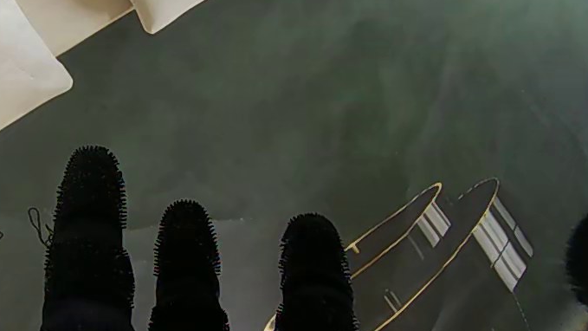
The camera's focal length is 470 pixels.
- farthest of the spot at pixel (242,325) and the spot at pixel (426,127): The spot at pixel (426,127)
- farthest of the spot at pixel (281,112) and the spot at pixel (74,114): The spot at pixel (281,112)
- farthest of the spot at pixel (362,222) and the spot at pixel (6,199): The spot at pixel (362,222)
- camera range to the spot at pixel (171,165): 0.62 m
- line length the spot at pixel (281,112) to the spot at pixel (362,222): 0.22 m
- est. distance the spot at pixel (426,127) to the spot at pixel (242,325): 0.44 m
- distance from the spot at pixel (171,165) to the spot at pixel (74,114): 0.15 m
